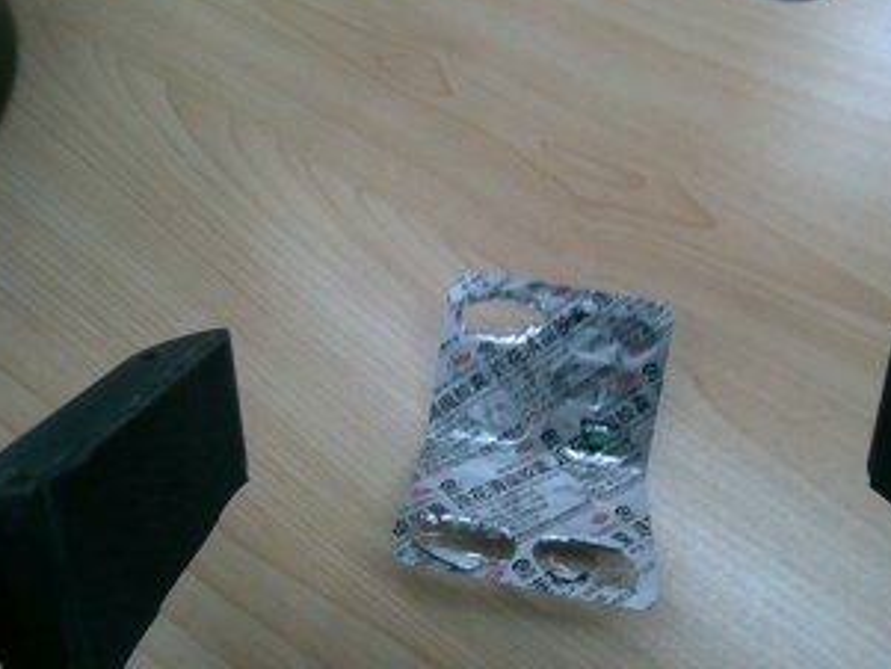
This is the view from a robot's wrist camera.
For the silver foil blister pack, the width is six centimetres.
